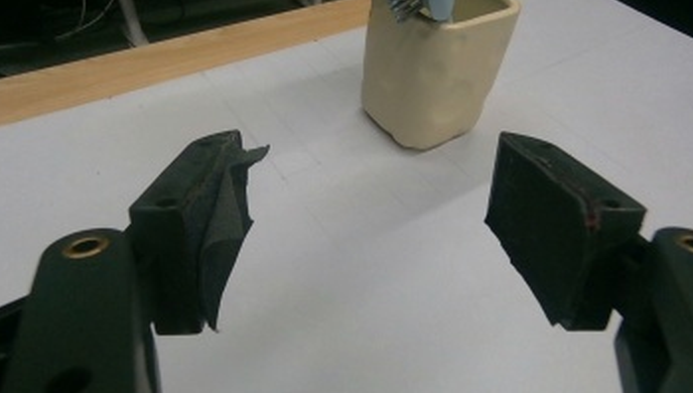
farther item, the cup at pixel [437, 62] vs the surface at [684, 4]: the surface at [684, 4]
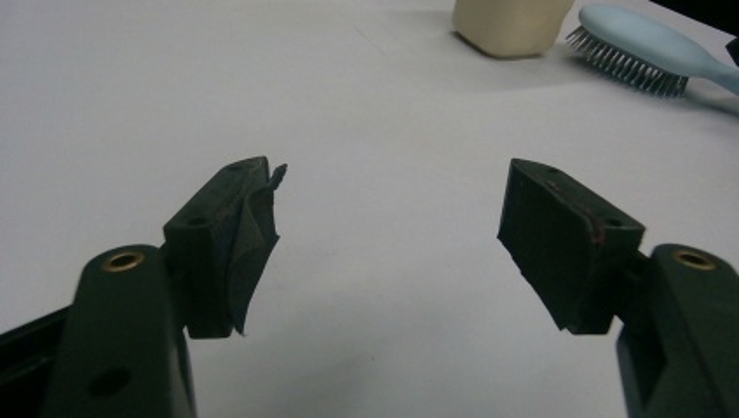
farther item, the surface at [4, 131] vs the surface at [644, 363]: the surface at [4, 131]
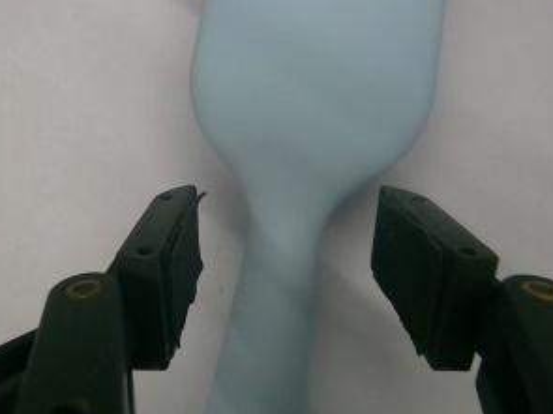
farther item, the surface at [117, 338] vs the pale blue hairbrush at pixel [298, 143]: the pale blue hairbrush at pixel [298, 143]
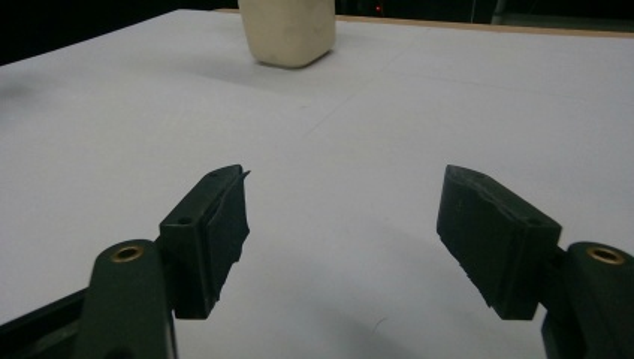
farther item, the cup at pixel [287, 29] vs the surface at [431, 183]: the cup at pixel [287, 29]
